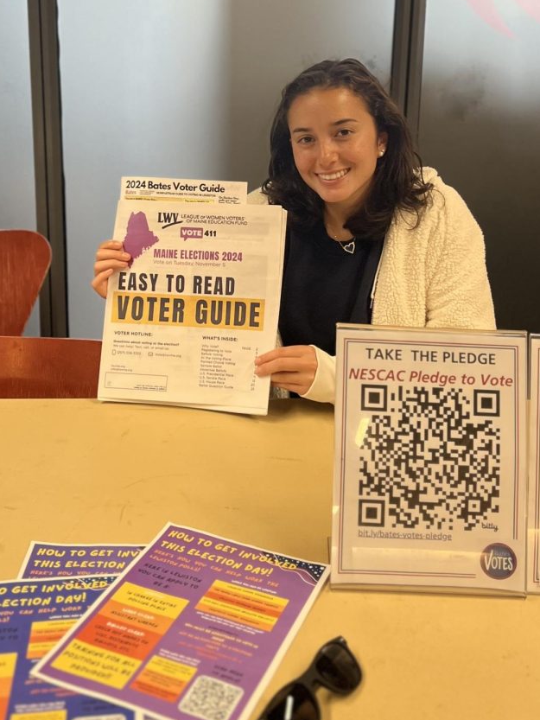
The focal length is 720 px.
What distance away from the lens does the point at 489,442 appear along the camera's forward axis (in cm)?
83

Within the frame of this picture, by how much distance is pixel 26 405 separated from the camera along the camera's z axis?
1.34m

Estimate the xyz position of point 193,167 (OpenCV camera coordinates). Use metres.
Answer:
(-0.31, -0.78, 2.89)

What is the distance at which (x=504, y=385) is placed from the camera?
2.71ft

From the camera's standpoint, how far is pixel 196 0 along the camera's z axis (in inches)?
105

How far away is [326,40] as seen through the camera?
2641mm

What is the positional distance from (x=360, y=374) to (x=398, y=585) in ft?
0.79

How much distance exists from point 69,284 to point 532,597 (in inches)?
100

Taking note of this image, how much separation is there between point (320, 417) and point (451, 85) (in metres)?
1.84

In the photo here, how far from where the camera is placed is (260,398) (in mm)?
1277

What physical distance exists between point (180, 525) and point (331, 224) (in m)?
0.96

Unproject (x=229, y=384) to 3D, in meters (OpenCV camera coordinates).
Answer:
(-0.07, 0.04, 1.29)

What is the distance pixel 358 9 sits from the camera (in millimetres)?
2604

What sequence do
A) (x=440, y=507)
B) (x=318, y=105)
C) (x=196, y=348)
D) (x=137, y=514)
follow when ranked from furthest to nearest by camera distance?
1. (x=318, y=105)
2. (x=196, y=348)
3. (x=137, y=514)
4. (x=440, y=507)

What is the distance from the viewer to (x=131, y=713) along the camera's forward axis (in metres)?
0.66

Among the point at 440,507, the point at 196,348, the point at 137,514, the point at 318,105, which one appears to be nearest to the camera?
the point at 440,507

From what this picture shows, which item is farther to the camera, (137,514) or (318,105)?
(318,105)

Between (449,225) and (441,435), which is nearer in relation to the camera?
(441,435)

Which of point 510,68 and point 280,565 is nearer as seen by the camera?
point 280,565

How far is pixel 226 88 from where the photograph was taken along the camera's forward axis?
2.74 metres

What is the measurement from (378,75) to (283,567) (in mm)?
2260

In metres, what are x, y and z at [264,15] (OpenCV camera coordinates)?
(-0.02, -1.30, 2.63)

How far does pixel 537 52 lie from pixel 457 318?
1.59 meters
